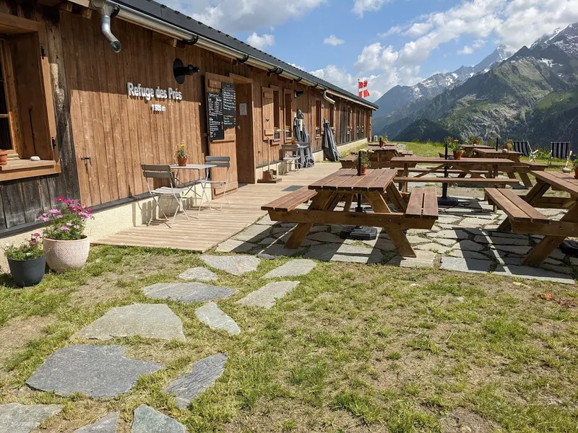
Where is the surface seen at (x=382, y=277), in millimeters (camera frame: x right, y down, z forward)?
(822, 536, 3826)

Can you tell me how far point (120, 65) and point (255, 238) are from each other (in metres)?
2.74

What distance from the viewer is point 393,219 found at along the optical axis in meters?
4.35

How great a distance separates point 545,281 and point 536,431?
2208 mm

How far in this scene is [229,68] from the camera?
8.48m

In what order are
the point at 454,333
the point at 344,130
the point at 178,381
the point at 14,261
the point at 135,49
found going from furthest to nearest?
the point at 344,130 → the point at 135,49 → the point at 14,261 → the point at 454,333 → the point at 178,381

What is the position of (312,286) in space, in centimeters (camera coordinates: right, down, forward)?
(19, 58, 359)

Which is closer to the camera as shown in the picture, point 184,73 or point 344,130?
point 184,73

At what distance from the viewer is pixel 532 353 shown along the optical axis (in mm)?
2498

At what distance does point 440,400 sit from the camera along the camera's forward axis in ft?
6.84

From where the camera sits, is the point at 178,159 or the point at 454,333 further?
the point at 178,159

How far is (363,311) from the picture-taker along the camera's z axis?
3.12 metres

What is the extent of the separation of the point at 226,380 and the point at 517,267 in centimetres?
312

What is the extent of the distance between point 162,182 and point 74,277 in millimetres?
2712

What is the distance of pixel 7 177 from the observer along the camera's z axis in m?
3.92

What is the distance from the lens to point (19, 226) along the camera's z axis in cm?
411

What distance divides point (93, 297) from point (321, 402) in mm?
2250

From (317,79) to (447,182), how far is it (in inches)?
328

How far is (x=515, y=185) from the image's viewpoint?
9602 mm

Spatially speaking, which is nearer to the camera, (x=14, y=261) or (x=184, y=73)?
(x=14, y=261)

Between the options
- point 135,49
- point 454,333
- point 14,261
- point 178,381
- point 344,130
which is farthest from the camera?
point 344,130

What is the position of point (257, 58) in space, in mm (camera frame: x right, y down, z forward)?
(-628, -3168, 8703)

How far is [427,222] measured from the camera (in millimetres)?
4148
